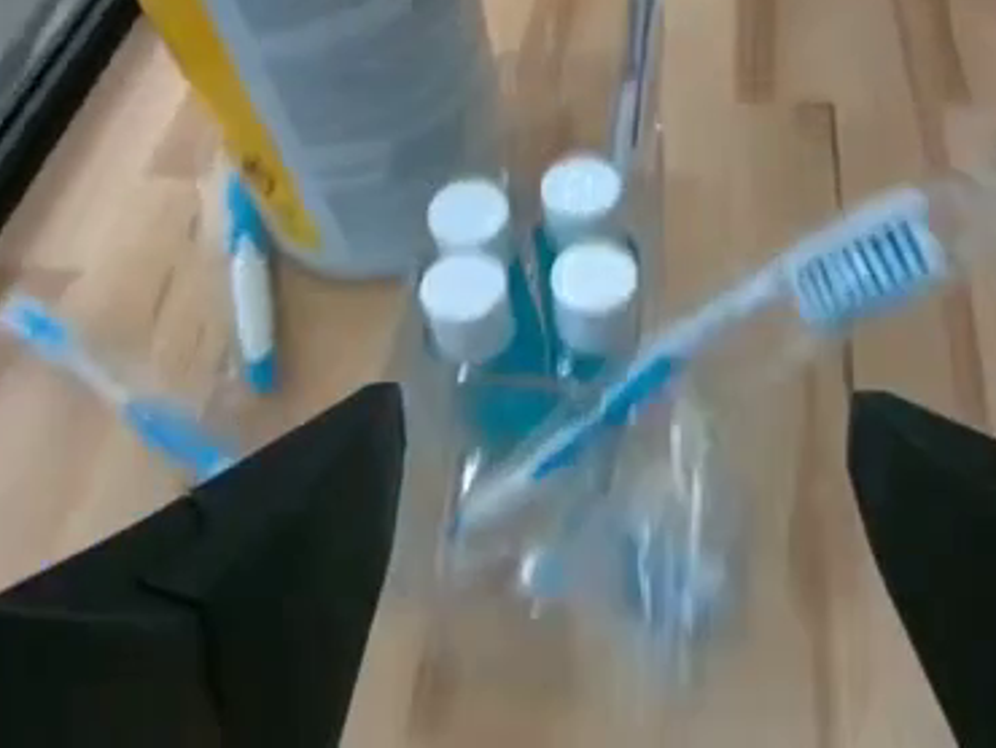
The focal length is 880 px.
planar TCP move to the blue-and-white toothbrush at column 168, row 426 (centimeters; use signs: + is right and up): [-14, -10]
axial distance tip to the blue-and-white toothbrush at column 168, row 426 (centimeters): 17
